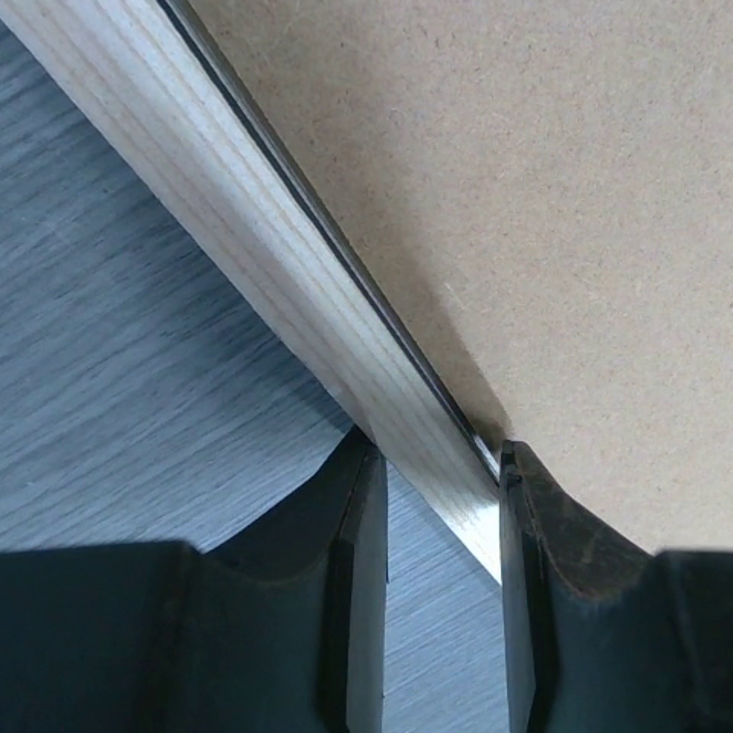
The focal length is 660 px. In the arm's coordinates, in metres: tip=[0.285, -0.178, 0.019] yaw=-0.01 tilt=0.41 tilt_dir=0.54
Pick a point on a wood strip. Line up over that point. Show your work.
Wood strip: pixel (110, 49)
Spot straight below the gripper: (449, 448)
Gap right in the picture ≈ -0.045 m
Gap up in the picture ≈ 0.088 m
Picture right, in the arm's axes = (cos(yaw), sin(yaw)) = (cos(-0.01), sin(-0.01)) = (1.000, -0.010)
Picture up, in the arm's axes = (-sin(yaw), cos(yaw)) = (0.010, 1.000)
Move = gap right × picture right + gap up × picture up = -0.045 × (1.000, -0.010) + 0.088 × (0.010, 1.000) = (-0.044, 0.088) m
Goal = tip + move = (0.285, -0.178) + (-0.044, 0.088) = (0.241, -0.090) m
Distance to move = √((-0.044)² + 0.088²) = 0.098 m
Lined up before moving (within 0.02 m)? 0.098 ≥ 0.02, so no
